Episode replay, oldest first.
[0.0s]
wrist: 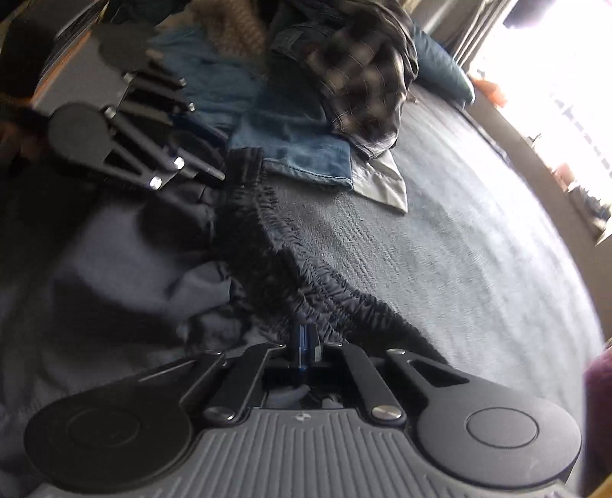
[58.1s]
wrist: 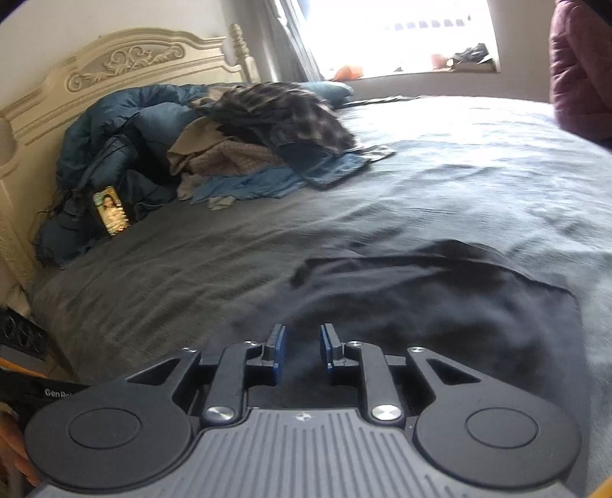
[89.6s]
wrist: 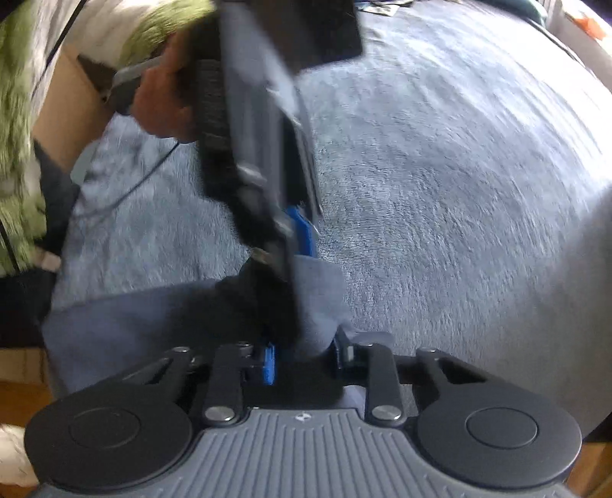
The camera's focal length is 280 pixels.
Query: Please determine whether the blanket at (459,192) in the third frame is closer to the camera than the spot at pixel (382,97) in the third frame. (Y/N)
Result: Y
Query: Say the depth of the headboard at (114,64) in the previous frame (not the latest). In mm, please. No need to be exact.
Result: about 878 millimeters
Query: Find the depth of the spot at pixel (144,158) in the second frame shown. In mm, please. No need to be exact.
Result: about 765 millimeters
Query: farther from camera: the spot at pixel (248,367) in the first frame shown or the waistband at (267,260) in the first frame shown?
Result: the waistband at (267,260) in the first frame shown
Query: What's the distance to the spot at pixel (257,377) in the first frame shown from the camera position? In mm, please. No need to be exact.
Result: about 74 millimeters
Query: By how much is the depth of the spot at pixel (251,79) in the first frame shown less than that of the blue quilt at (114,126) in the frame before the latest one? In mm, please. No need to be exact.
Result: 439 millimeters
